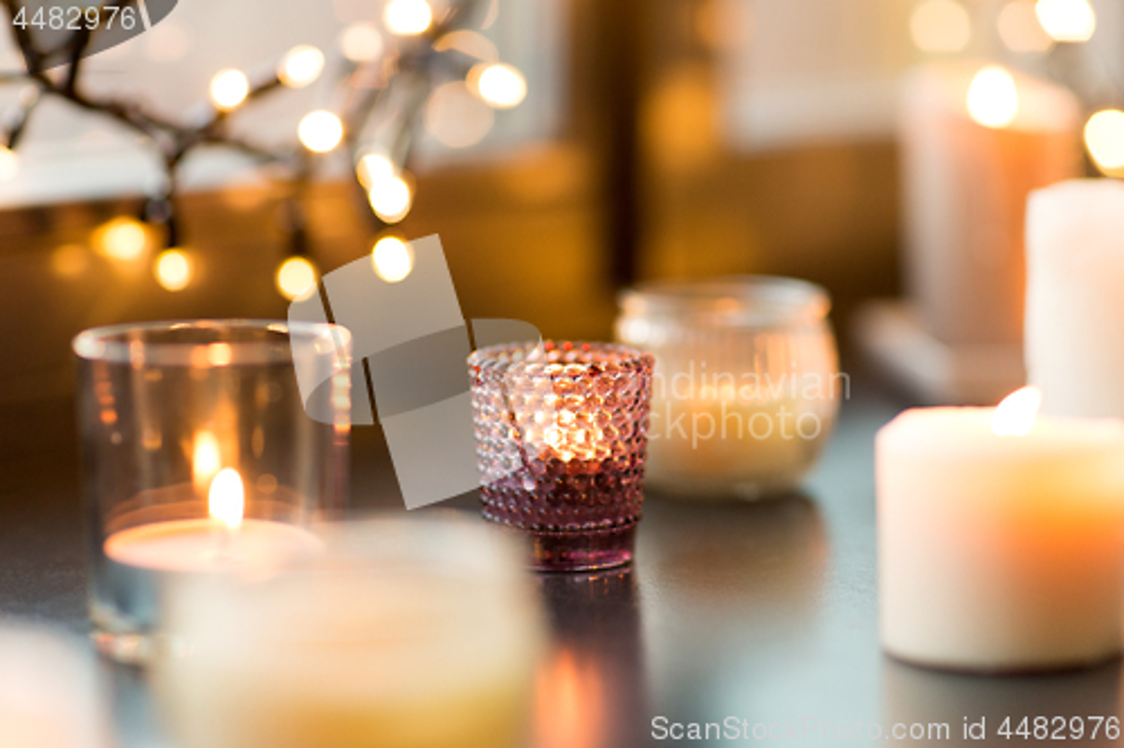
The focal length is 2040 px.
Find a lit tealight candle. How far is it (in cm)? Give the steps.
Pixel: (212, 537)
Endpoints: (106, 546), (309, 531)
Span in pixels = sqrt((309 - 106)^2 + (546 - 531)^2) = 204 px
Real span ≈ 5.4 cm
Distance from the camera = focal length * real span / span in pixels = 2040 * 5.4 / 204 = 54.0 cm
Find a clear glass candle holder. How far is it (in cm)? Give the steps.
Pixel: (201, 457)
Endpoints: (93, 627), (286, 326)
Span in pixels = sqrt((286 - 93)^2 + (627 - 326)^2) = 358 px
Real span ≈ 9.4 cm
Distance from the camera = focal length * real span / span in pixels = 2040 * 9.4 / 358 = 53.6 cm
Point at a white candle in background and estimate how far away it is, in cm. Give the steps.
Pixel: (976, 192)
Endpoints: (958, 342), (994, 68)
Span in pixels = sqrt((994 - 958)^2 + (342 - 68)^2) = 276 px
Real span ≈ 12.0 cm
Distance from the camera = focal length * real span / span in pixels = 2040 * 12.0 / 276 = 88.7 cm
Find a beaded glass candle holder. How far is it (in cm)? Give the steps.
Pixel: (563, 445)
Endpoints: (547, 342), (585, 567)
Span in pixels = sqrt((585 - 547)^2 + (567 - 342)^2) = 228 px
Real span ≈ 6.7 cm
Distance from the camera = focal length * real span / span in pixels = 2040 * 6.7 / 228 = 59.9 cm
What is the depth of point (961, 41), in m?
1.224
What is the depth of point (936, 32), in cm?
122.4
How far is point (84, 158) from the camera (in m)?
0.754
